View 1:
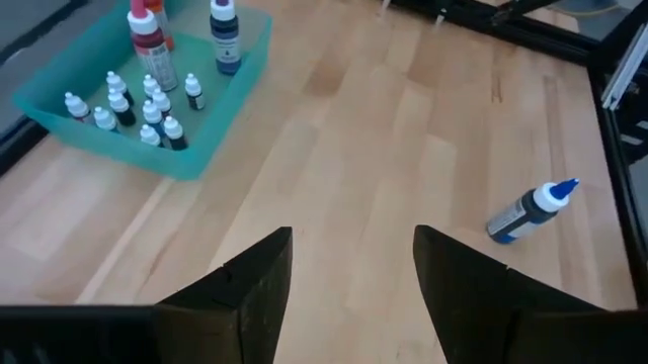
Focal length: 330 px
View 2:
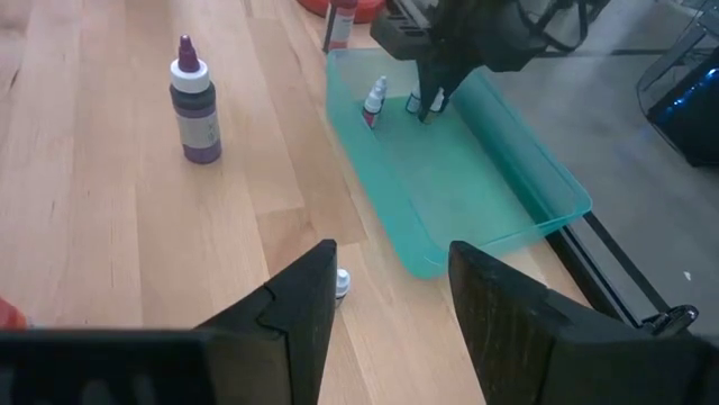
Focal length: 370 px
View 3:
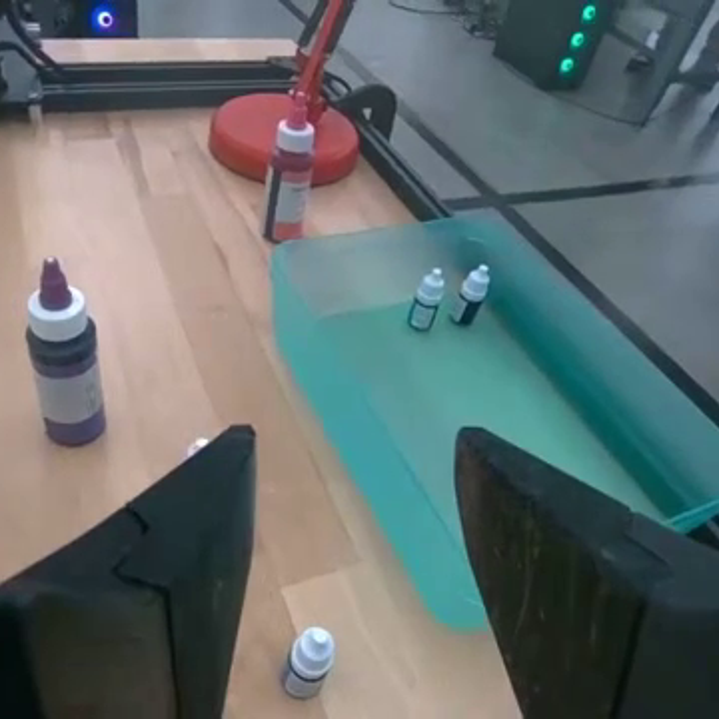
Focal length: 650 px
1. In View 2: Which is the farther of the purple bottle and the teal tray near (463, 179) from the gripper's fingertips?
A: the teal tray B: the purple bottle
A
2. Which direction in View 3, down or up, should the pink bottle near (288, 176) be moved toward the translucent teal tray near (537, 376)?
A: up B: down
B
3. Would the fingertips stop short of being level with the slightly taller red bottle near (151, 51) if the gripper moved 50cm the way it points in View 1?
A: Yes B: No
B
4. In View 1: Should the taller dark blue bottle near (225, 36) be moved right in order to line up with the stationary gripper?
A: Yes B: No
A
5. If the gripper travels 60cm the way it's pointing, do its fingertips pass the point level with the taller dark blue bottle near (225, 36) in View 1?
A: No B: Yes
B
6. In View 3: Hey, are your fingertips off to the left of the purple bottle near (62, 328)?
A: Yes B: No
B
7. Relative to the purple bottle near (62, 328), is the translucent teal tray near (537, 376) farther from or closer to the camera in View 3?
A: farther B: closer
A
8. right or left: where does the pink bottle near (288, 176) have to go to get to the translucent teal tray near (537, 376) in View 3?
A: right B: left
A
